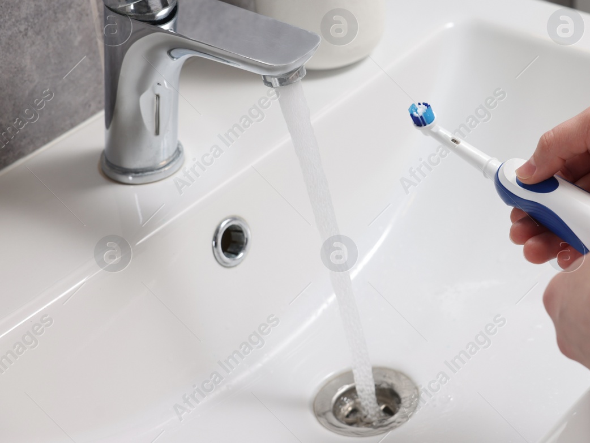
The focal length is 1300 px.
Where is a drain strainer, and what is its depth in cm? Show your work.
Location: (351, 411)
Opposite edges: (315, 411), (418, 395)
Span in the image = sqrt((418 - 315)**2 + (411 - 395)**2) = 104 px
True span ~ 6.6 cm
Distance = focal length * true span / span in the image = 1300 * 6.6 / 104 = 82.5 cm
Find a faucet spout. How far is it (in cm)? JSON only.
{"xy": [167, 44], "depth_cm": 74.5}
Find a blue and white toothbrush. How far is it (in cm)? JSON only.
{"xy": [550, 201], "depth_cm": 75.0}
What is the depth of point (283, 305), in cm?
85.2
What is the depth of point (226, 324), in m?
0.816
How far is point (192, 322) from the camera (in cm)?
79.8
